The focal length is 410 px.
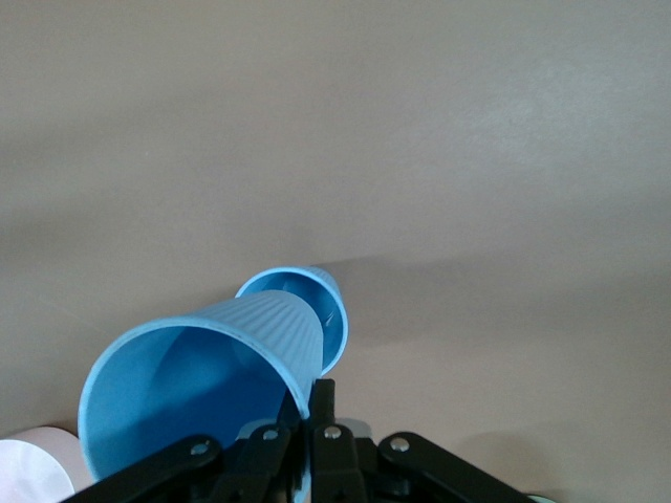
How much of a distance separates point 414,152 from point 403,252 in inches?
3.55

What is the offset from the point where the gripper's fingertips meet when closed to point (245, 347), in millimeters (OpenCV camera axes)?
(-42, -6, 68)

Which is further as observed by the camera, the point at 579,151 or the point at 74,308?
the point at 74,308

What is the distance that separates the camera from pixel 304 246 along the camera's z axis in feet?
1.25

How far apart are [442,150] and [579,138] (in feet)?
0.38

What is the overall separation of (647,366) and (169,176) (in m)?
0.48

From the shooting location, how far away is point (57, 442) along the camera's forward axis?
398 millimetres

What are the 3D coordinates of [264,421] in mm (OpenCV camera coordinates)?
(-25, 59, 140)

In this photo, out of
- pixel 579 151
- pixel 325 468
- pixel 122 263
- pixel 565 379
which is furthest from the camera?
pixel 122 263

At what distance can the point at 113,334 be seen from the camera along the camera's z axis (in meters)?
0.41

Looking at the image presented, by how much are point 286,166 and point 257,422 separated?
0.27m

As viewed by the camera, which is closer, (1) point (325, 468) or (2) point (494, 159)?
(1) point (325, 468)

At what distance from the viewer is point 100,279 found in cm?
40.4

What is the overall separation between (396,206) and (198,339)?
0.22 meters

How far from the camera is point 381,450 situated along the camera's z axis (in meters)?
0.11

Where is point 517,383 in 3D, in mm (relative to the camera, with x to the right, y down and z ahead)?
(168, 122, 378)

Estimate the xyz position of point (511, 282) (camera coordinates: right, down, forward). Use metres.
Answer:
(0.157, 0.027, 0.368)

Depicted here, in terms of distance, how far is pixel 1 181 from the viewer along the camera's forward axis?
40.1cm

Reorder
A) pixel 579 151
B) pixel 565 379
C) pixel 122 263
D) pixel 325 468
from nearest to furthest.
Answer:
pixel 325 468 → pixel 579 151 → pixel 565 379 → pixel 122 263

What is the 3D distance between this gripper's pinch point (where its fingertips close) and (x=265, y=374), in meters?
0.07

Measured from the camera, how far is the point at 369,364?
388 mm

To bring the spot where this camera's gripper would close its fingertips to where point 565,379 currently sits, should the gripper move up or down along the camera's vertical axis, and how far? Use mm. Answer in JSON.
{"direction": "down", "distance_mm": 58}

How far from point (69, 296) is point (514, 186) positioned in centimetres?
44.4

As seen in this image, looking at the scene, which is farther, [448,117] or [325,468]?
[448,117]

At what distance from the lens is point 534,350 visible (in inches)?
14.68

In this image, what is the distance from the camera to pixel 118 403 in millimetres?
153

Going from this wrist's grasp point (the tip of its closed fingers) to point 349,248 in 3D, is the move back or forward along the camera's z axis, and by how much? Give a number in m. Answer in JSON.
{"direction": "forward", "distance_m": 0.214}
